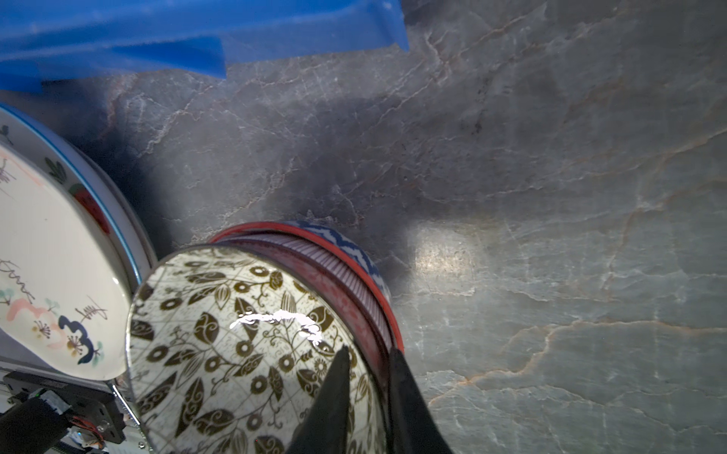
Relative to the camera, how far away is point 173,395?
0.12 m

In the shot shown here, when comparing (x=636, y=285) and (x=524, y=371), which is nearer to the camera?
(x=636, y=285)

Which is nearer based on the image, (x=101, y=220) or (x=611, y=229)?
(x=611, y=229)

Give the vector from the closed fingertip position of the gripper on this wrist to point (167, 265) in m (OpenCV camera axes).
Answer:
(-0.075, -0.034, 0.003)

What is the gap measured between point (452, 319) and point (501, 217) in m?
0.07

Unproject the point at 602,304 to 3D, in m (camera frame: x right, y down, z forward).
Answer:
(0.128, 0.044, 0.139)

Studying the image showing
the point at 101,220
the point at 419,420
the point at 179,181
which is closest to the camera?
the point at 419,420

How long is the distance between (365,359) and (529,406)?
0.16 metres

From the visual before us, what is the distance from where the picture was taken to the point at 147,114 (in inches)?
6.88

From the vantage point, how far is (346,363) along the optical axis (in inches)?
3.36

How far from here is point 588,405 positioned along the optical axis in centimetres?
15.9

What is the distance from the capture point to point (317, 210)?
0.539 feet

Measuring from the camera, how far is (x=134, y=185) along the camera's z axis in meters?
0.20

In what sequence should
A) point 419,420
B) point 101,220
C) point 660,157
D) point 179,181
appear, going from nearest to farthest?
1. point 419,420
2. point 660,157
3. point 101,220
4. point 179,181

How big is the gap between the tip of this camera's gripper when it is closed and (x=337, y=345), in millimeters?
46

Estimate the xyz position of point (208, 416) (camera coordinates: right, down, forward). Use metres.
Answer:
(-0.079, 0.092, 0.127)

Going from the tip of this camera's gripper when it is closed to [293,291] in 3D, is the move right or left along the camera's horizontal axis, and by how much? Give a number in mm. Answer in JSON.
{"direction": "left", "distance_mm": 39}

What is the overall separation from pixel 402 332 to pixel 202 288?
4.87 inches

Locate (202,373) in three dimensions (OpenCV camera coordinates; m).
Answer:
(-0.085, 0.074, 0.131)

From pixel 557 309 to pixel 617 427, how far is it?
0.09 m

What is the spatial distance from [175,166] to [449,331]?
0.22m

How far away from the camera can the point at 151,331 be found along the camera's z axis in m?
0.11

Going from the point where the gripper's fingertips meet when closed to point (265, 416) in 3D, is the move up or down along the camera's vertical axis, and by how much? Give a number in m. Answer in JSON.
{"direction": "down", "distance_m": 0.048}

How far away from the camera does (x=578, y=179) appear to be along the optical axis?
12.5 centimetres

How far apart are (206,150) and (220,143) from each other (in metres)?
0.01

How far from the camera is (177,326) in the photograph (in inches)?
4.78
